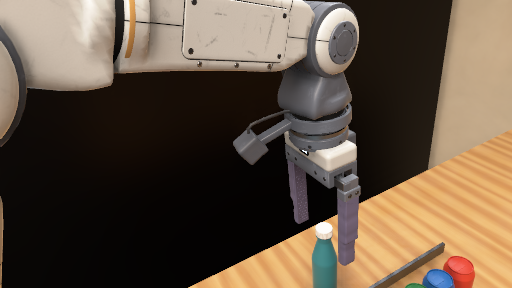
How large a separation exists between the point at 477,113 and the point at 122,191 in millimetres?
1578

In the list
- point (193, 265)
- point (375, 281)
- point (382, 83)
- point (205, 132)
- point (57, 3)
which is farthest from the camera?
point (382, 83)

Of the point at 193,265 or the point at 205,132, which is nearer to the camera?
the point at 205,132

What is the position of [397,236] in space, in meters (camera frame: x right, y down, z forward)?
(0.362, 0.237, 0.957)

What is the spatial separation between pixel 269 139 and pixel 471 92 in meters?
1.687

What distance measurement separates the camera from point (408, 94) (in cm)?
171.1

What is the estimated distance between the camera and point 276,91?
1.342 meters

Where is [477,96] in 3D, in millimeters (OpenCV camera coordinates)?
(1012, -217, 1707)

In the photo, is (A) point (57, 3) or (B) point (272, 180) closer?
(A) point (57, 3)

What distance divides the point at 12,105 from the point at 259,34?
17.0 cm

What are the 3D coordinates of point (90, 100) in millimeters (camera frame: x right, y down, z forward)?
(-462, -121, 1042)

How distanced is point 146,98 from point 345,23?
0.892 m

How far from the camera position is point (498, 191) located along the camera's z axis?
3.516ft

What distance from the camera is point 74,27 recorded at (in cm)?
19.8

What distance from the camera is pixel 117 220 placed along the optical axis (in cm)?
122.6

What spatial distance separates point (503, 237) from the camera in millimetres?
919

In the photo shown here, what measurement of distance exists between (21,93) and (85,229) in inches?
44.10

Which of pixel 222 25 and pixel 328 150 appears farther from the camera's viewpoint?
pixel 328 150

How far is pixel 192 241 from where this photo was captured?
1416 millimetres

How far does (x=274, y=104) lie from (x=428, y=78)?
0.842 m

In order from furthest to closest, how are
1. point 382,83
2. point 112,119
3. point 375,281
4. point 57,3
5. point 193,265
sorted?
point 382,83 > point 193,265 > point 112,119 > point 375,281 > point 57,3

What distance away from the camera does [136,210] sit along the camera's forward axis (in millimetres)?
1246

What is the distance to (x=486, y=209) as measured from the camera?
101.2 cm
